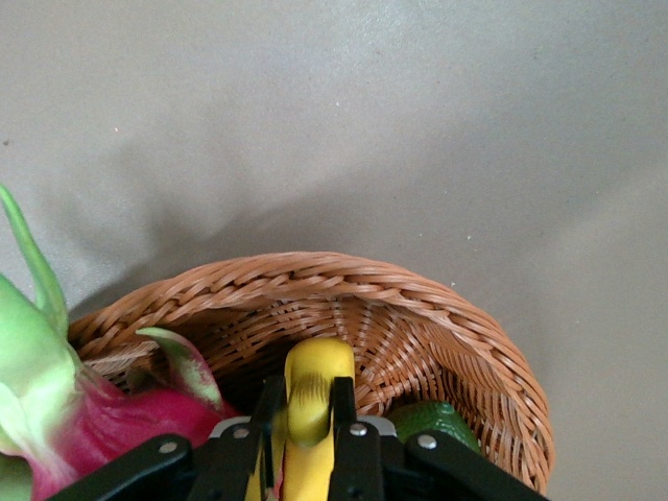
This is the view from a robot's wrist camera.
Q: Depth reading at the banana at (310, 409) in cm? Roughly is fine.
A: 15 cm.
